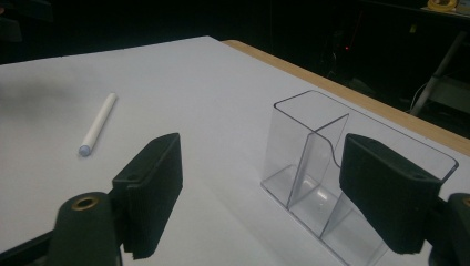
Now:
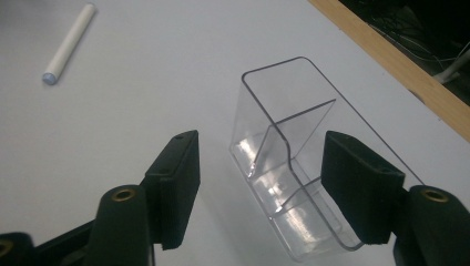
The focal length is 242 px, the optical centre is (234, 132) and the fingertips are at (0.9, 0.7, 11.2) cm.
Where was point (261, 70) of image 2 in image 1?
[286, 100]
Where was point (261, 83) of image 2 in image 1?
[289, 109]
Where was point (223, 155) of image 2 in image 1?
[257, 191]
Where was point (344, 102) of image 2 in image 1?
[357, 113]
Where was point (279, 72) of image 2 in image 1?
[299, 102]
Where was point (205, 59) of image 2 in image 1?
[219, 121]
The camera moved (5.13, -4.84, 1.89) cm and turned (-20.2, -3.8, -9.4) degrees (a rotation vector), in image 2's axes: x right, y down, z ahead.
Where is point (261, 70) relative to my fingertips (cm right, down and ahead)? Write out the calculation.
Match in image 1: (286, 100)
Lens distortion: small
With the camera's turn undone = (286, 100) rotated by (20.2, 3.8, 9.4) degrees = (323, 16)
Parallax in x = 323 − 261 = 62 px
Pixels from centre = 323 − 234 = 89 px
Depth = (focal length × move right − pixels from centre × move ahead) ÷ parallax = (242 × 5.13 − 89 × 1.89) ÷ 62 = (1241.46 − 168.21) ÷ 62 = 1073.25 ÷ 62 = 17.3 cm
Right of the camera = (x − centre x) × depth ÷ focal length = (261 − 234) × 17.3 ÷ 242 = 1.9 cm
Down from the camera = (y − centre y) × depth ÷ focal length = (70 − 132) × 17.3 ÷ 242 = -4.4 cm
Offset = (right, down, depth) − fingertips = (1.9, -4.4, 17.3) − (0.9, 0.7, 11.2) = (1.0, -5.1, 6.1) cm
Between the fingers? no
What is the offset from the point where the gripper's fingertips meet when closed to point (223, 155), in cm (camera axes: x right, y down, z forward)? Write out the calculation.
Match in image 1: (257, 191)
Lens distortion: small
With the camera's turn undone = (257, 191) rotated by (20.2, 3.8, 9.4) degrees = (270, 109)
Parallax in x = 270 − 223 = 47 px
Pixels from centre = 270 − 234 = 36 px
Depth = (focal length × move right − pixels from centre × move ahead) ÷ parallax = (242 × 5.13 − 36 × 1.89) ÷ 47 = (1241.46 − 68.04) ÷ 47 = 1173.42 ÷ 47 = 25.0 cm
Right of the camera = (x − centre x) × depth ÷ focal length = (223 − 234) × 25.0 ÷ 242 = -1.1 cm
Down from the camera = (y − centre y) × depth ÷ focal length = (155 − 132) × 25.0 ÷ 242 = 2.4 cm
Offset = (right, down, depth) − fingertips = (-1.1, 2.4, 25.0) − (0.9, 0.7, 11.2) = (-2.0, 1.7, 13.8) cm
Between the fingers? no
